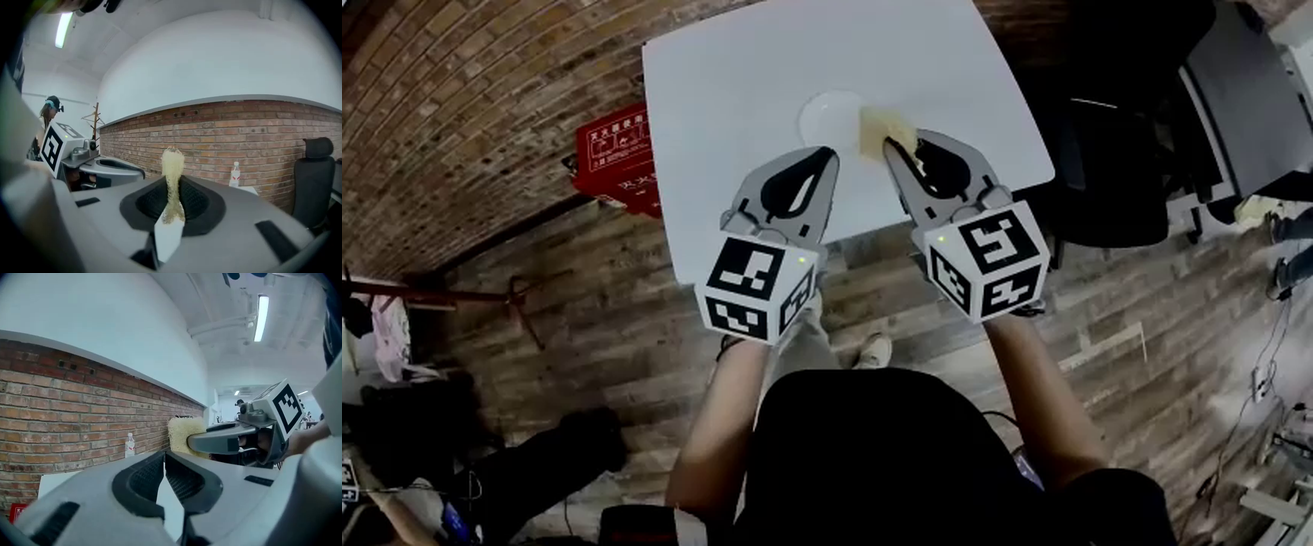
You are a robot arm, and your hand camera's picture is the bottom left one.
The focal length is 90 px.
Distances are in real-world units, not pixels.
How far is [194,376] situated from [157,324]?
44.42 inches

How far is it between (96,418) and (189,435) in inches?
23.26

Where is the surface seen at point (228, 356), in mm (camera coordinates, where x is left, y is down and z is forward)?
(-1957, -1769, 2505)

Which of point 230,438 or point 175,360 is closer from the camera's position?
point 230,438

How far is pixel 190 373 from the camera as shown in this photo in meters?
1.45

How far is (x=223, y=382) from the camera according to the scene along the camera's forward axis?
2699mm

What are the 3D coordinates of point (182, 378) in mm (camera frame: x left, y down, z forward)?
(-162, -423, 1192)

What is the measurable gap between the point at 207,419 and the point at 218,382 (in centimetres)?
130.2

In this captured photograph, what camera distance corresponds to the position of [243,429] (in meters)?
0.10

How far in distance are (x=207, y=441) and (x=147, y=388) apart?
80.9cm

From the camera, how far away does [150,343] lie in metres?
0.65

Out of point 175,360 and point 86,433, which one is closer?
point 86,433

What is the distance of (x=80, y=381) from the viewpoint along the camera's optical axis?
1.185ft

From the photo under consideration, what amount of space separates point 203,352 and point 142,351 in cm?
266.3

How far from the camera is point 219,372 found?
8.937 ft

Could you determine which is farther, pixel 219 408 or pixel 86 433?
pixel 219 408

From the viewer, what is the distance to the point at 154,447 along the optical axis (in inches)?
37.13

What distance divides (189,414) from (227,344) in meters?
2.29

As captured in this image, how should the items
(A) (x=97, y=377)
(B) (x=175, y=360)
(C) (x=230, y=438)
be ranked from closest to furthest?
(C) (x=230, y=438)
(A) (x=97, y=377)
(B) (x=175, y=360)

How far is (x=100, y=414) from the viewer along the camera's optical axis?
18.98 inches

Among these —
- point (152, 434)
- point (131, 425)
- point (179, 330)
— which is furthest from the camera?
point (179, 330)

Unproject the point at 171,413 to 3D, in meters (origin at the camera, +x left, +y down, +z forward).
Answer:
(-0.005, 0.049, 1.222)

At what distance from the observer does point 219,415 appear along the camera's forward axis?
15.575ft
